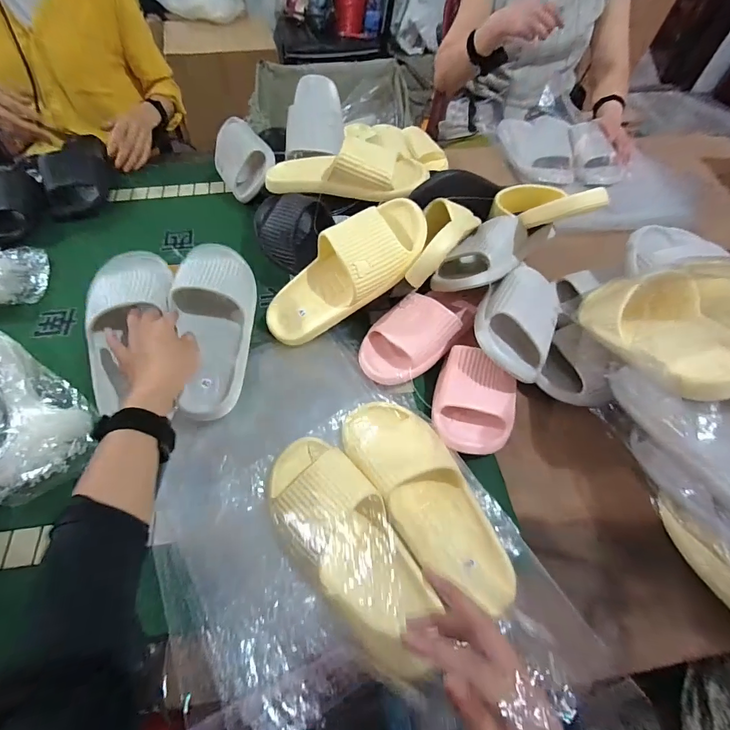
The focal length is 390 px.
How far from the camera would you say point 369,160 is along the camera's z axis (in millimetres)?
562

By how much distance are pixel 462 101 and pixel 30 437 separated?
4.146ft

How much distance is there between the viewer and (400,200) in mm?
543

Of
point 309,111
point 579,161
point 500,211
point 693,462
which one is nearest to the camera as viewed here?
point 693,462

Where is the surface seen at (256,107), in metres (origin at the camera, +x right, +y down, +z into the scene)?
(-0.301, -0.706, 1.063)

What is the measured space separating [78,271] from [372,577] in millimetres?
664

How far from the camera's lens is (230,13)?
1.577m

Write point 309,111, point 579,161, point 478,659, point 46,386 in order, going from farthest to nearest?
point 579,161
point 309,111
point 46,386
point 478,659

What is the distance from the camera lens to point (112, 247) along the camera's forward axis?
0.673m

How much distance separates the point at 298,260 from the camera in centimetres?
61.5

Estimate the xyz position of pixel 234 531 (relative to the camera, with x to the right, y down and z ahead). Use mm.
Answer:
(-138, 175, 405)

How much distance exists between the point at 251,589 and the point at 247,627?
3.2 centimetres

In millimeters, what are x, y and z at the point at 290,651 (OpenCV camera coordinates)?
(-72, 271, 366)

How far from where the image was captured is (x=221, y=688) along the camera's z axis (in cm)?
34.1

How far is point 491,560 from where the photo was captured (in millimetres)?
402

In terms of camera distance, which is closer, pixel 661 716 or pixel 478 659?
pixel 478 659

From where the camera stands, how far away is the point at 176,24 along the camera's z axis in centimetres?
154.1

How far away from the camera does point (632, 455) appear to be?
0.493 meters

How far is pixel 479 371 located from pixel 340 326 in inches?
8.31

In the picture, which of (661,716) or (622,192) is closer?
(661,716)

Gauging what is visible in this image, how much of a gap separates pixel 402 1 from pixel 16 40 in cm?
156.3

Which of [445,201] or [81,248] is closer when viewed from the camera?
[445,201]

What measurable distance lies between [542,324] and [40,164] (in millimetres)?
928
